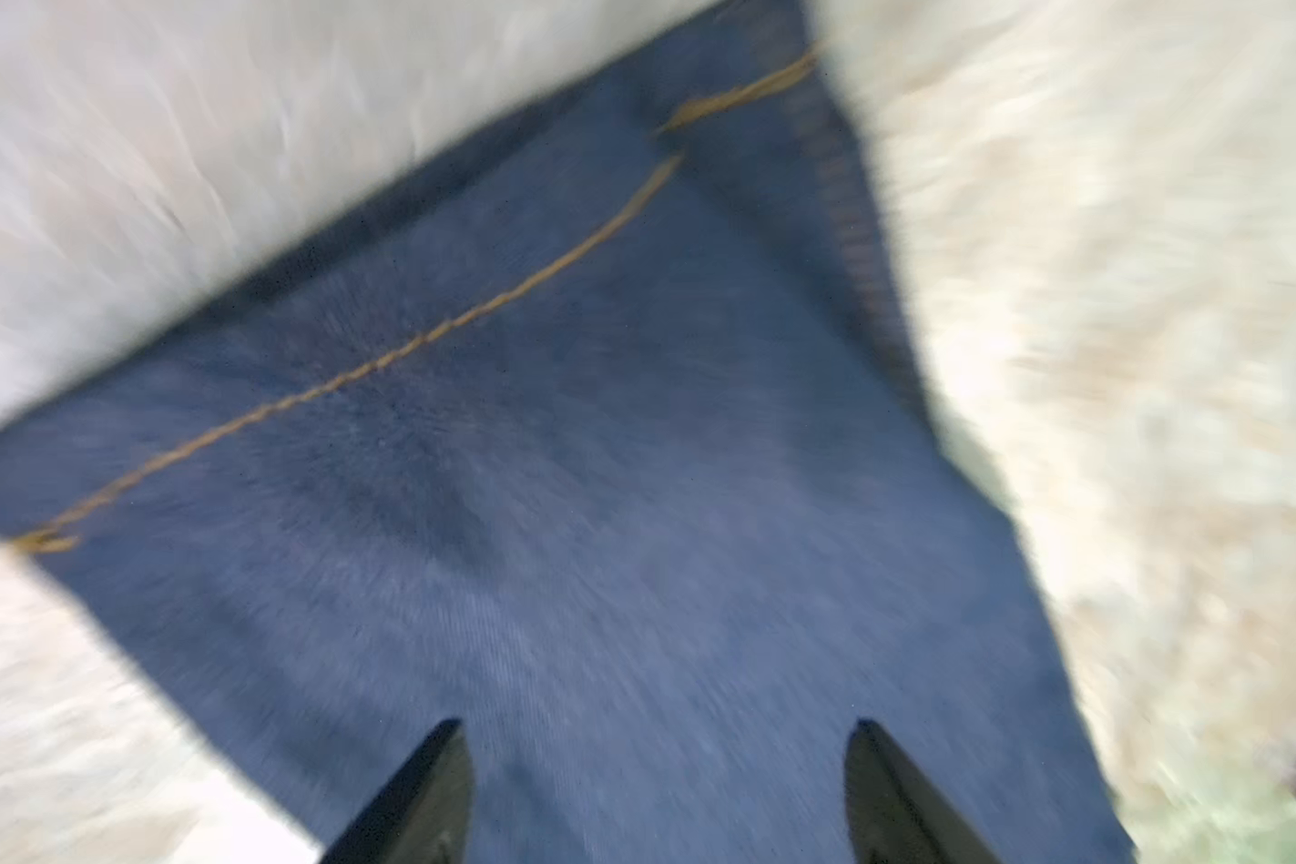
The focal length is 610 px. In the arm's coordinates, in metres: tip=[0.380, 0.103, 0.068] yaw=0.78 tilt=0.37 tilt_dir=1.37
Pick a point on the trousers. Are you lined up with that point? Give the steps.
Trousers: pixel (526, 471)
Going straight down, the gripper lands at: (587, 588)
Offset right in the picture ≈ -0.011 m
Offset up in the picture ≈ 0.027 m
Picture right, in the arm's axes = (cos(yaw), sin(yaw)) = (cos(0.78), sin(0.78)) = (0.711, 0.703)
Picture up, in the arm's axes = (-sin(yaw), cos(yaw)) = (-0.703, 0.711)
Move = offset right * picture right + offset up * picture up = -0.011 * (0.711, 0.703) + 0.027 * (-0.703, 0.711) = (-0.027, 0.011) m
Goal = tip + move = (0.380, 0.103) + (-0.027, 0.011) = (0.353, 0.114) m
Length of the move = sqrt((-0.027)^2 + 0.011^2) = 0.029 m
Lined up (within 0.02 m)? 0.029 >= 0.02, so no
